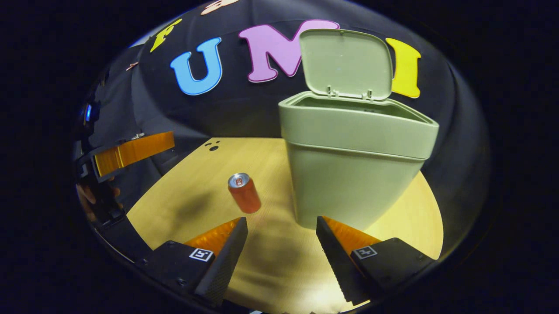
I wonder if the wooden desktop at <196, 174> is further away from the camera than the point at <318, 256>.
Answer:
yes
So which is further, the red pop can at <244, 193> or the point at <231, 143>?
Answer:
The farther one is the point at <231, 143>.
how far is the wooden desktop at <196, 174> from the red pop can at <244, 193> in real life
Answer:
Approximately 36.8 centimetres.
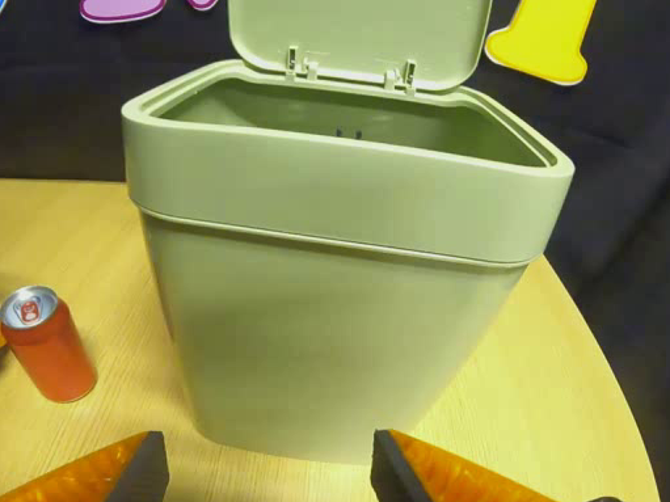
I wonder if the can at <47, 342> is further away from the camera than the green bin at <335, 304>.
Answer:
yes
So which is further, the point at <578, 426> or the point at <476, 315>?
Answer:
The farther one is the point at <578, 426>.
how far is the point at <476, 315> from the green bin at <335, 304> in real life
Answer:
Approximately 6.6 centimetres.
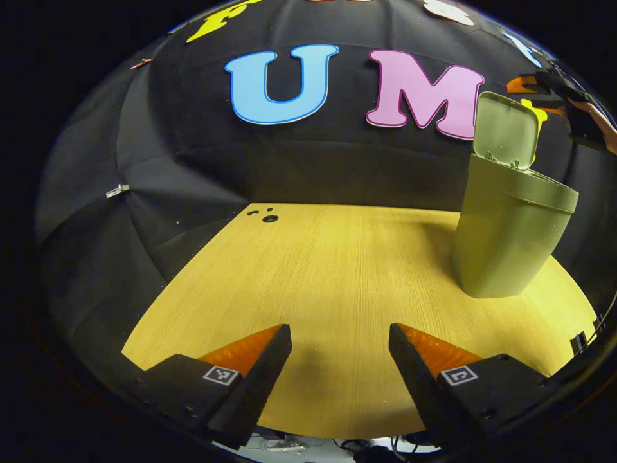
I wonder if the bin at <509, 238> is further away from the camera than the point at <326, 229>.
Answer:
no
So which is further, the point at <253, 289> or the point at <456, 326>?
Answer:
The farther one is the point at <253, 289>.
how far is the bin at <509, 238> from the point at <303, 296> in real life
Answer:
Approximately 38.7 centimetres.
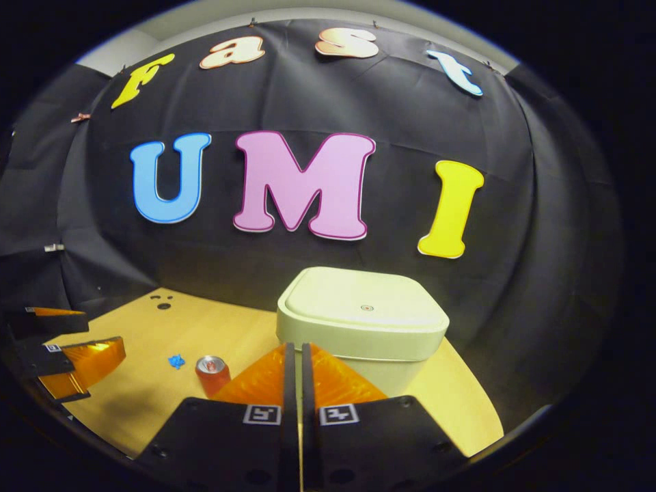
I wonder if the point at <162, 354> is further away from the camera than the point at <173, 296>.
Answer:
no
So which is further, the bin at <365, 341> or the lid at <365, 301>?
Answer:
The farther one is the lid.
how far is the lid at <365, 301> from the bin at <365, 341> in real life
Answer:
Approximately 6.0 centimetres.
